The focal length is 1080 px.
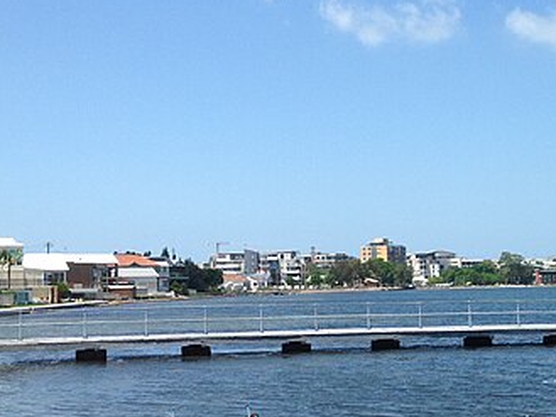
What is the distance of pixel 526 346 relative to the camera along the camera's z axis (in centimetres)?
5936

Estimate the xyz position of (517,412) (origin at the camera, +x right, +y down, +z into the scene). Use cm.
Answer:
(714, 609, 3219)

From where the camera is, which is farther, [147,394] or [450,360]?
[450,360]

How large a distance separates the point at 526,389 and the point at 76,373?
63.7 feet

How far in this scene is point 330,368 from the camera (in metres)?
47.9

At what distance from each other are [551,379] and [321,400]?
11860 mm

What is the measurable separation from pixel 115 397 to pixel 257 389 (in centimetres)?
542

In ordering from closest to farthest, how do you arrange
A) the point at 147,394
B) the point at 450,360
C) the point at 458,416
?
the point at 458,416, the point at 147,394, the point at 450,360

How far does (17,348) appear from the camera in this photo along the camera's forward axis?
5051cm

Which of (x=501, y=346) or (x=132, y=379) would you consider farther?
(x=501, y=346)

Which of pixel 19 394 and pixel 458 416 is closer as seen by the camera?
pixel 458 416

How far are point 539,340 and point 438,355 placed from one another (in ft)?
32.7

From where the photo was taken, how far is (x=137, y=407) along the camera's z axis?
34391 mm

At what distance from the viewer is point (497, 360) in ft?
171

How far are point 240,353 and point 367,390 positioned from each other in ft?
60.1

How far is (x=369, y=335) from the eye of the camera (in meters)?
57.5

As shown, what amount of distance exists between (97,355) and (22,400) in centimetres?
1604

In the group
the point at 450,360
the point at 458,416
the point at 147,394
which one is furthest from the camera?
the point at 450,360

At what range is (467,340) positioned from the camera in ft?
194

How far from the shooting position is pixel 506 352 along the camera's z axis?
56.7 metres

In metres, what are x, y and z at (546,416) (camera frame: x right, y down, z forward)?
(7.77, 6.02, 31.27)

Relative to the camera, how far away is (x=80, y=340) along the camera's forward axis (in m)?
52.3

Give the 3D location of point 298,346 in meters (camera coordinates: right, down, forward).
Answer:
(1.06, 7.24, 56.54)
